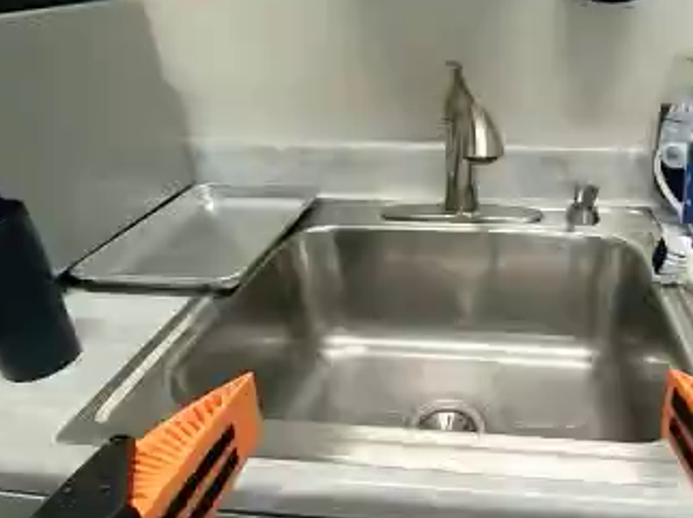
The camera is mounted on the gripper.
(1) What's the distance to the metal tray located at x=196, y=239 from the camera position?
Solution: 85.4 centimetres
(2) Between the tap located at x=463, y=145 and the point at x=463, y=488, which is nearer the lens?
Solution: the point at x=463, y=488
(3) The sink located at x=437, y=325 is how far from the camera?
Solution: 85.4 centimetres
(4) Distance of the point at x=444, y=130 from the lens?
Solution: 87.5 centimetres
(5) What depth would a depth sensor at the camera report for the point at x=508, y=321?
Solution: 81.4 centimetres
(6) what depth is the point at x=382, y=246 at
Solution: 83.6 centimetres
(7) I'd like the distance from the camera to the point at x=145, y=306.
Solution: 69.3 centimetres
